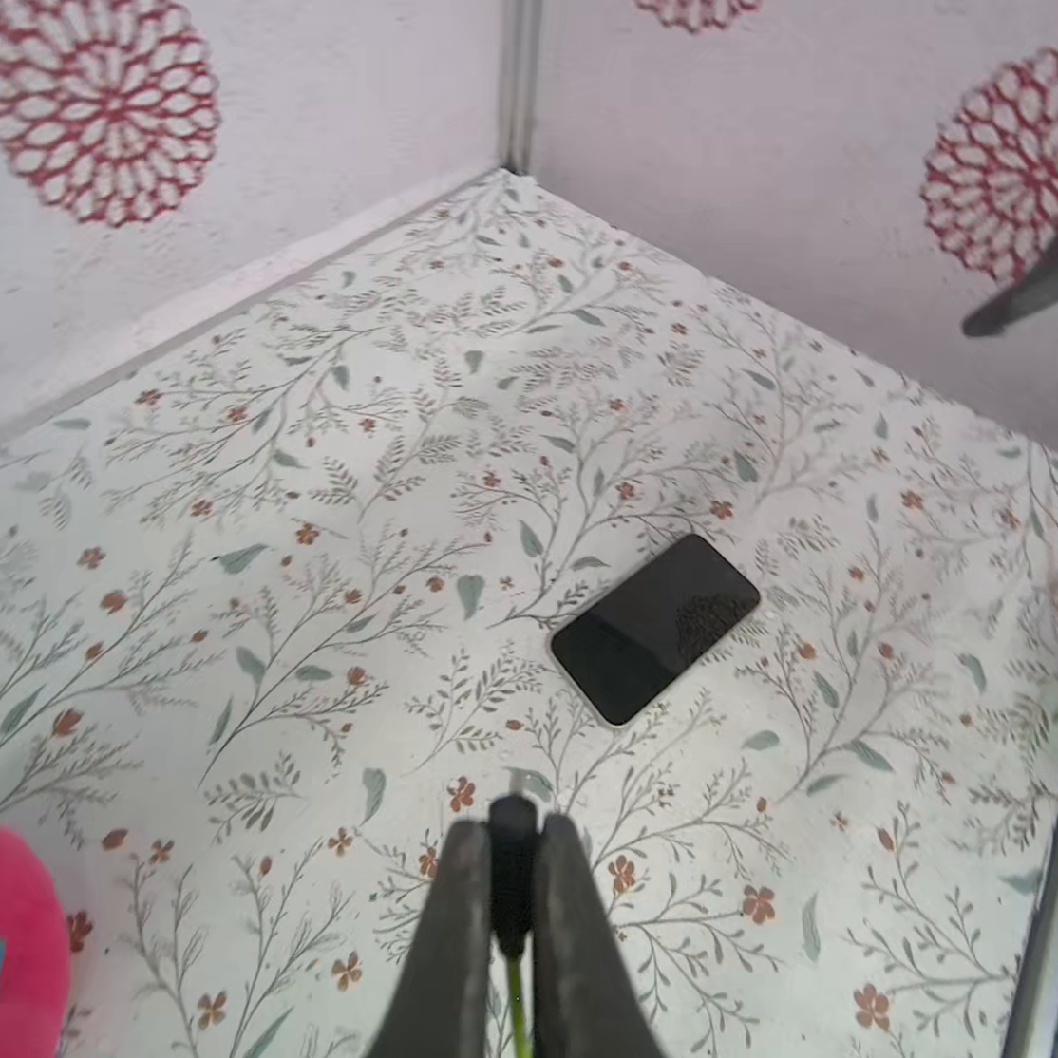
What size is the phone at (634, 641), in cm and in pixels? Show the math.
Physical size ≈ 13.6 cm
Endpoints: (578, 688), (731, 564)
Apparent size = √((731 - 578)² + (688 - 564)²) = 197 px
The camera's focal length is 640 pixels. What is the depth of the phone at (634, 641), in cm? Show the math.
Distance from the camera = focal length × physical size / apparent size = 640 × 13.6 / 197 = 44.2 cm
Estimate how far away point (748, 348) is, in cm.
60.1
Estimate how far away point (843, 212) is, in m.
0.65
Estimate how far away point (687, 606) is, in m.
0.42
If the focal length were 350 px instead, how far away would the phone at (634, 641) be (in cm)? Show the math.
Distance from the camera = focal length × physical size / apparent size = 350 × 13.6 / 197 = 24.2 cm
